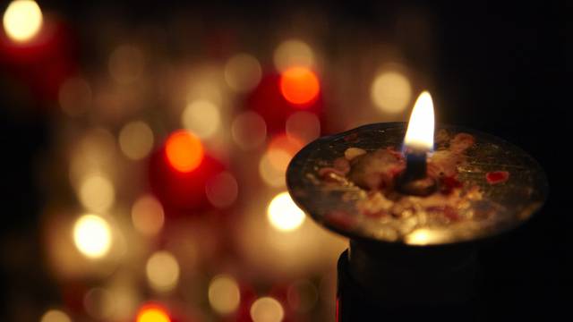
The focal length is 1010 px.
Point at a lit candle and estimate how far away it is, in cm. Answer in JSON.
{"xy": [418, 149], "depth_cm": 41.8}
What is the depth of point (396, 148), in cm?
44.8
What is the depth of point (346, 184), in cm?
42.5
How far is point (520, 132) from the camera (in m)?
0.58
